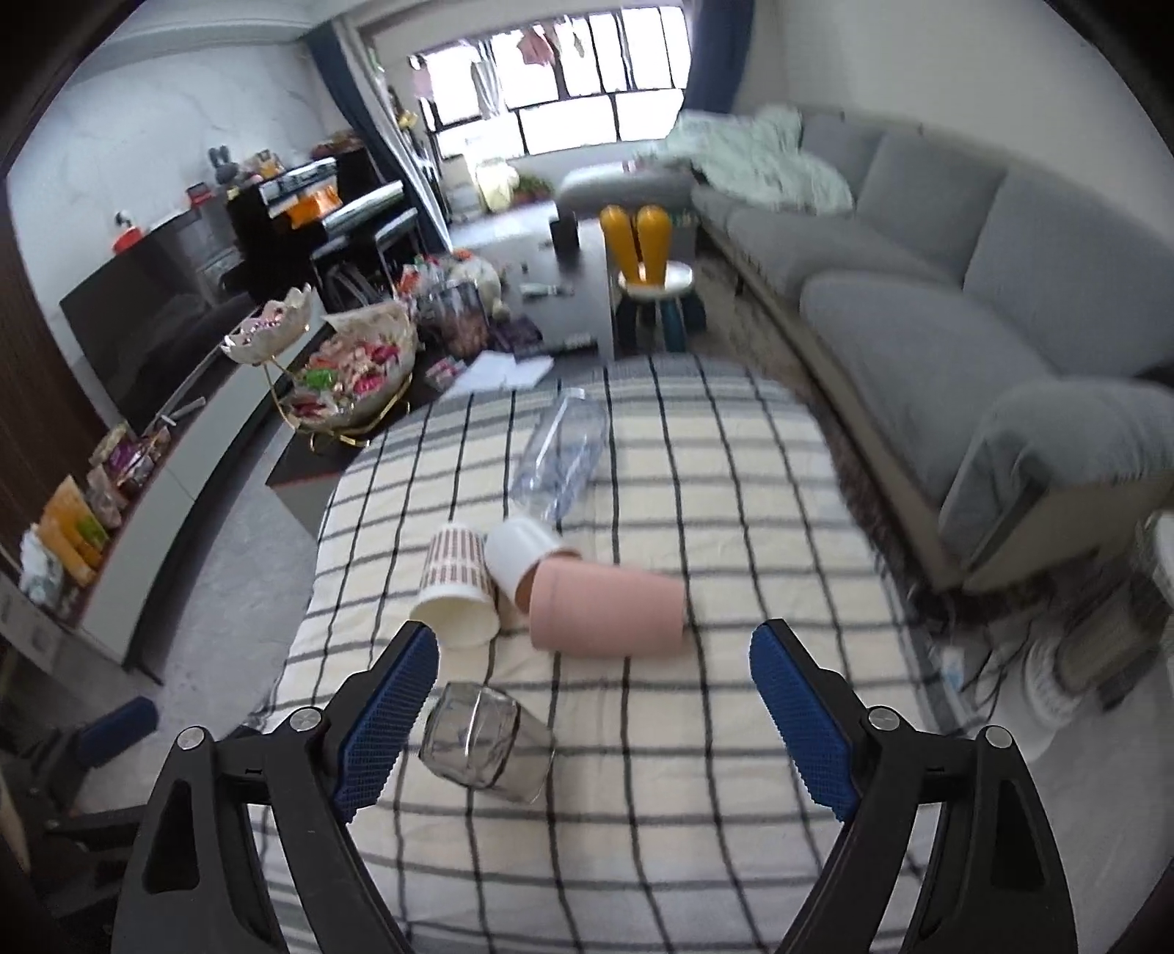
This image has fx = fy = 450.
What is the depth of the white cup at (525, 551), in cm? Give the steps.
Physical size: about 6.1 cm
Edge pixels: (497, 584), (549, 526)
Apparent size = sqrt((549 - 497)^2 + (584 - 526)^2) = 78 px
Distance = focal length * physical size / apparent size = 450 * 6.1 / 78 = 35.2 cm
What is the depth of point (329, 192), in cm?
167.3
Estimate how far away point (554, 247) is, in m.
1.266
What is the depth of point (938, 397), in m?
0.578
